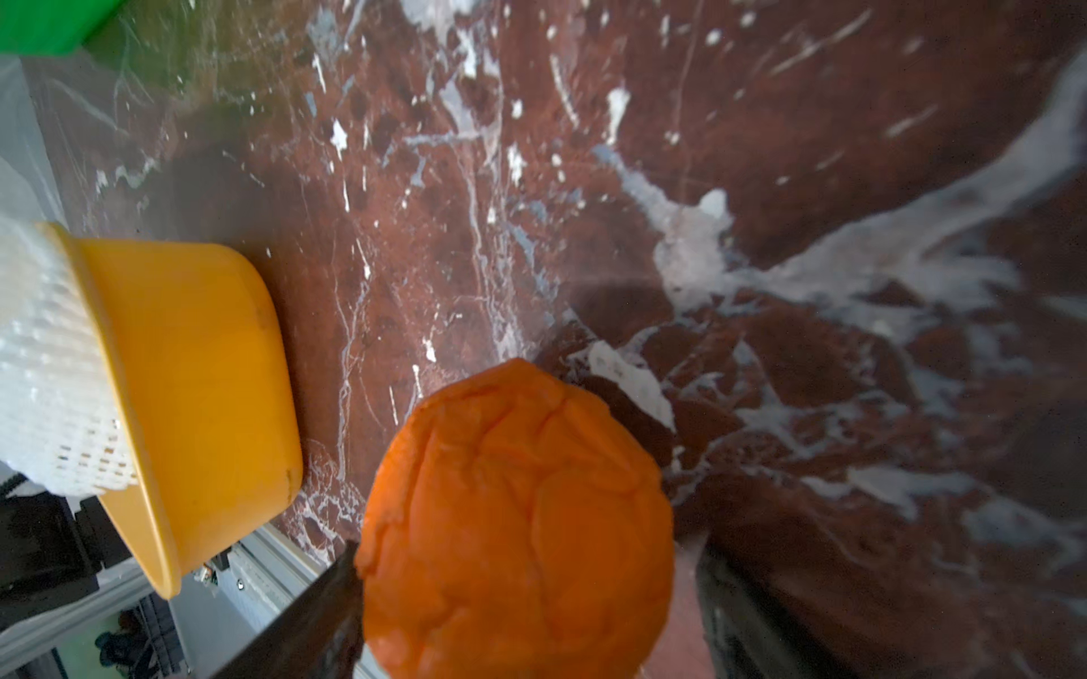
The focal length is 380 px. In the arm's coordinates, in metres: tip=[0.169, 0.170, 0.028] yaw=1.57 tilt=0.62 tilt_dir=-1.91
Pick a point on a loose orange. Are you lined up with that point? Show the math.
Loose orange: at (517, 516)
Where the gripper would land, going straight down: (533, 559)
Offset right in the image ≈ 0.007 m, ignoring height (the point only appears left of the landing spot because of the viewpoint)
Offset up in the image ≈ 0.026 m
Image right, in the arm's axes = (cos(yaw), sin(yaw)) = (cos(1.57), sin(1.57)) = (0.001, 1.000)
Image up, in the arm's axes = (-sin(yaw), cos(yaw)) = (-1.000, 0.001)
Move = offset right × image right + offset up × image up = 0.007 × (0.001, 1.000) + 0.026 × (-1.000, 0.001) = (-0.026, 0.007) m
Target = tip + move = (0.169, 0.170) + (-0.026, 0.007) = (0.143, 0.177) m
Length of the move = √((-0.026)² + 0.007²) = 0.027 m
Lined up (within 0.02 m)? 0.027 ≥ 0.02, so no
